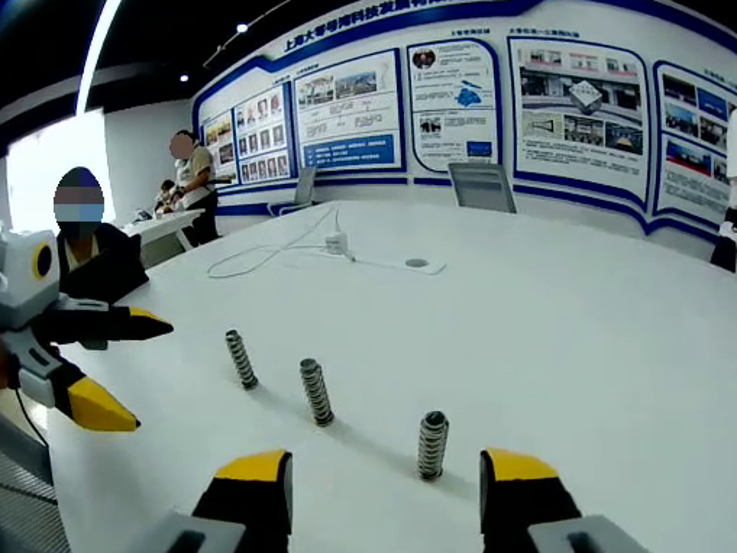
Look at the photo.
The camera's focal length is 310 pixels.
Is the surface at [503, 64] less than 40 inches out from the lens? no
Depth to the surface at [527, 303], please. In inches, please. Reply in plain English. The surface at [527, 303] sits 14.3 inches from the camera.
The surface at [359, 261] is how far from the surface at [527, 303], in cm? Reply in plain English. Going straight from the surface at [527, 303] to the surface at [359, 261] covers 29.8 centimetres.
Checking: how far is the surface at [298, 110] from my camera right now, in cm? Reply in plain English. The distance between the lens and the surface at [298, 110] is 266.2 centimetres.
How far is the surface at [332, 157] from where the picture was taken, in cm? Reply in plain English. The distance from the camera to the surface at [332, 157] is 266.3 centimetres.
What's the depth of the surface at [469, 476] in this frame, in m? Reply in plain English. The distance between the lens and the surface at [469, 476] is 0.156 metres.
